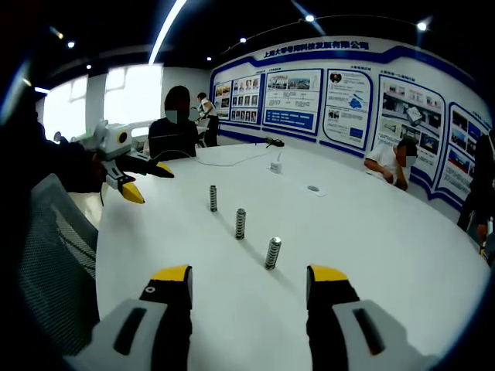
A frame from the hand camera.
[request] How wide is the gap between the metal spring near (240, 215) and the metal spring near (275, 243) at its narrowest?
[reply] 68 mm
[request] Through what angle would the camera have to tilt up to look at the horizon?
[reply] 24°
